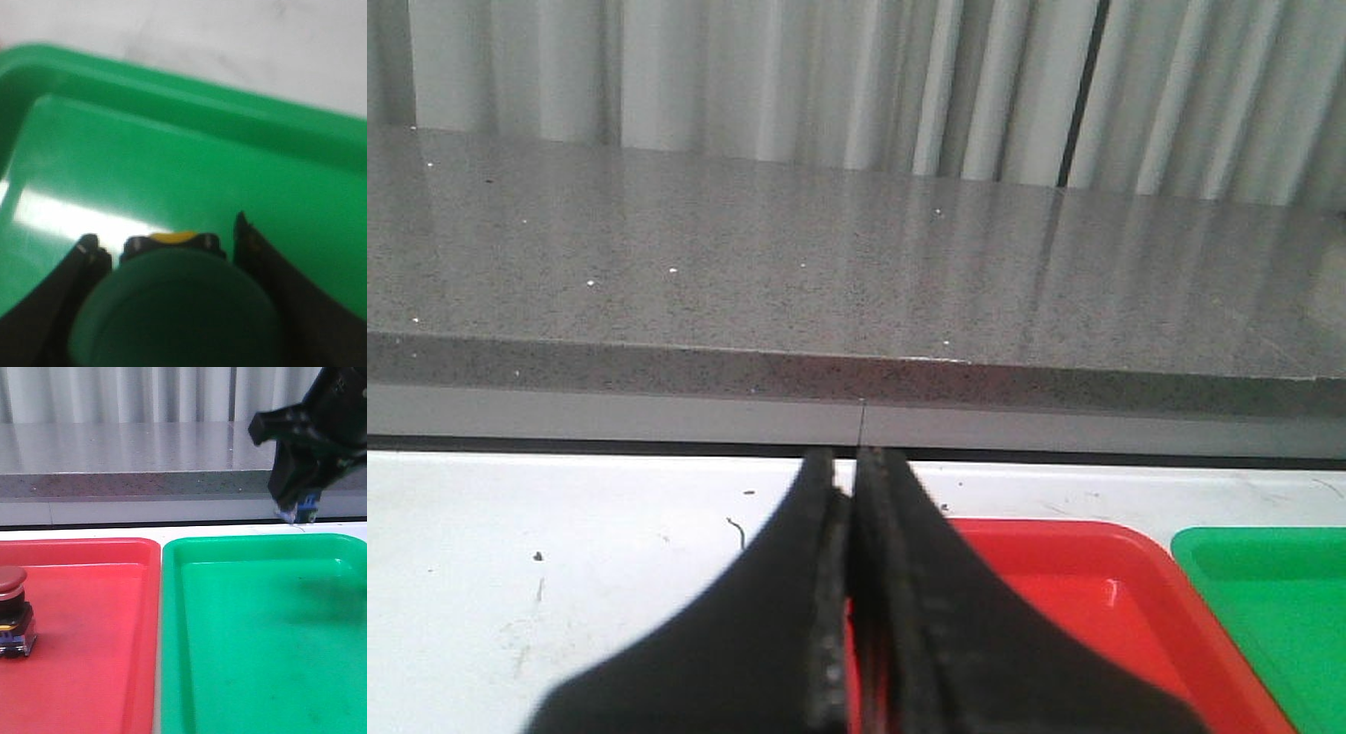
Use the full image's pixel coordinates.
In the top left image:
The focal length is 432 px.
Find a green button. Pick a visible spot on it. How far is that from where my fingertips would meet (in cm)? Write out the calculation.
Where the fingertips would meet: at (173, 264), depth ≈ 11.7 cm
Green button: at (178, 309), depth ≈ 7.3 cm
Forward = object depth - fingertip depth = 7.3 - 11.7 = -4.4 cm
Right of the fingertips ≈ 0.0 cm
Down from the fingertips ≈ -0.5 cm
Distance = √(forward² + right² + down²) = √((-4.4)² + 0.0² + (-0.5)²) = 4.4 cm
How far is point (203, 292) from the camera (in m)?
0.07
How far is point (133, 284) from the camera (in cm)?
7.5
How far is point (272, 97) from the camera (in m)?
0.22
